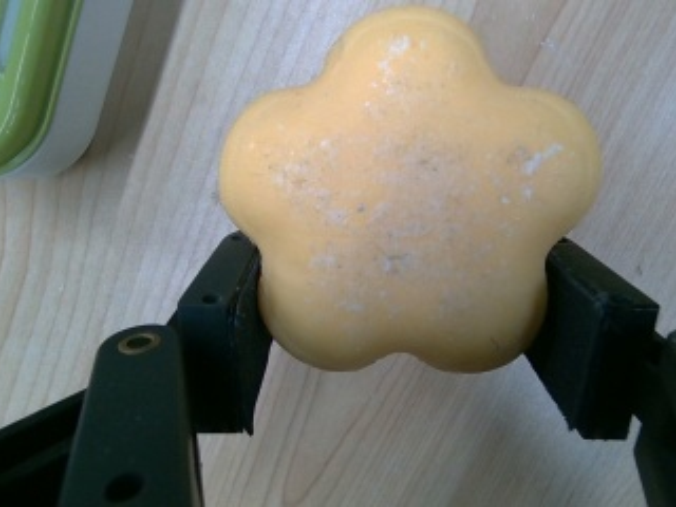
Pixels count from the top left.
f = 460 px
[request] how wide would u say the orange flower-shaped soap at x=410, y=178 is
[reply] About 0.055 m.
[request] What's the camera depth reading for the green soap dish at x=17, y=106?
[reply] About 0.102 m.
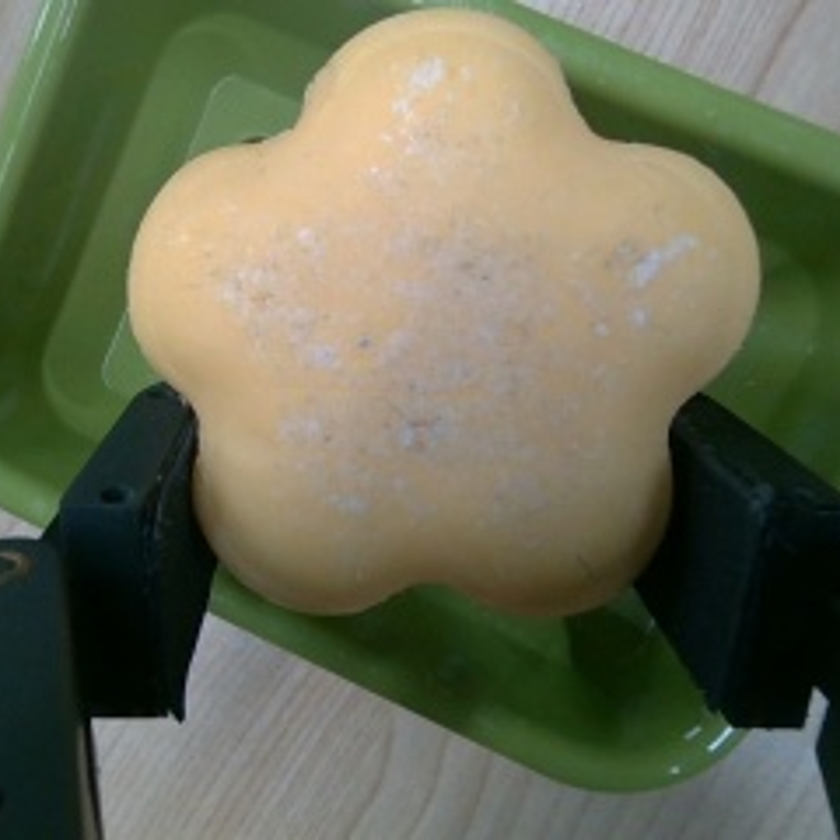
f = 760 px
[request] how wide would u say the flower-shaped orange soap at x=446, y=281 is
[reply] About 0.055 m.
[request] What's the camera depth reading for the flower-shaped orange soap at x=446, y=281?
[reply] About 0.063 m.
